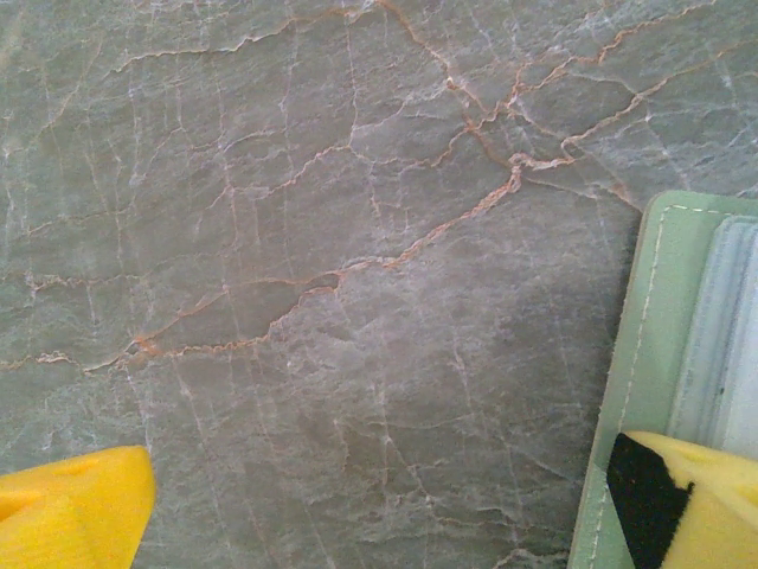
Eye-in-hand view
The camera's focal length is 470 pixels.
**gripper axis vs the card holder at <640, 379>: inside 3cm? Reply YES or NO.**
NO

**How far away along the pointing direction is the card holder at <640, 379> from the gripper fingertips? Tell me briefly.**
The gripper's remaining advance to be level with the card holder at <640, 379> is 13mm.

